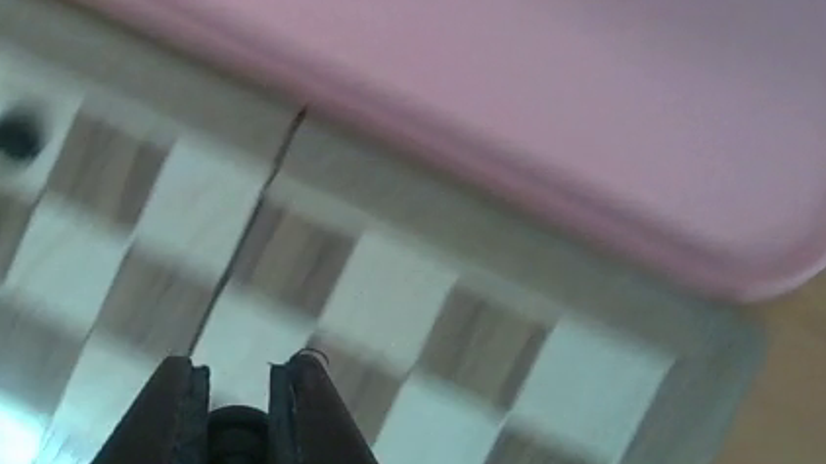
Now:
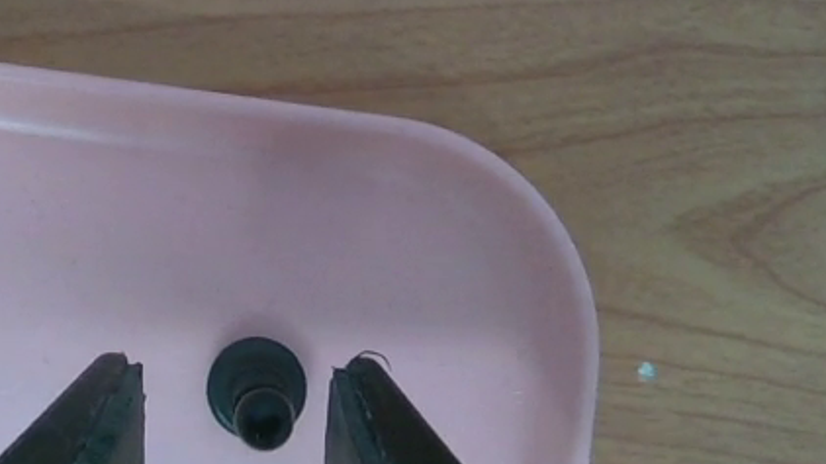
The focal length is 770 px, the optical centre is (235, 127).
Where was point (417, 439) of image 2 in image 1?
on the gripper
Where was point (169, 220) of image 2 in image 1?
out of view
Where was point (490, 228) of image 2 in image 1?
out of view
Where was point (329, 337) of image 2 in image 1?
out of view
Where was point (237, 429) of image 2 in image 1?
out of view
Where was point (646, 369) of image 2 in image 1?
out of view
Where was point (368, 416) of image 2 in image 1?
on the gripper
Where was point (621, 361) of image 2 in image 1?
out of view
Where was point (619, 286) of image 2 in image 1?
out of view
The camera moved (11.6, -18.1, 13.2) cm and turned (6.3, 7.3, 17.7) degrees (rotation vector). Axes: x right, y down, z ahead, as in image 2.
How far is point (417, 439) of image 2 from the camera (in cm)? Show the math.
In image 1: it moves with the camera, so can't triangulate
Estimated depth ≈ 7.0 cm
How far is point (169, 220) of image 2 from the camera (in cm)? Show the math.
In image 1: out of view, so can't triangulate
Estimated depth ≈ 12.5 cm
